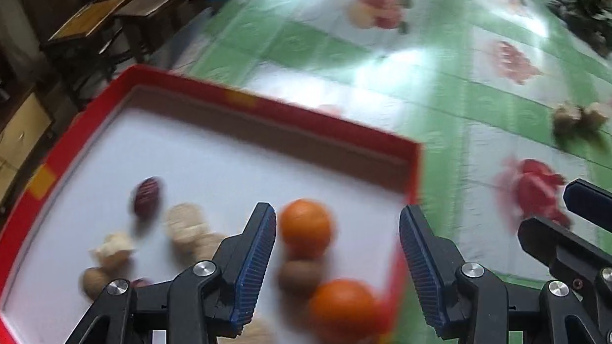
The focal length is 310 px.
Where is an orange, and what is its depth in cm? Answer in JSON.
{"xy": [305, 221], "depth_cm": 15.4}
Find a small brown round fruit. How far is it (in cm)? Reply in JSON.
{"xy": [300, 277], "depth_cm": 14.1}
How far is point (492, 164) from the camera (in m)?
0.227
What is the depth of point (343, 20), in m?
0.323
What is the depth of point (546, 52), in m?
0.355
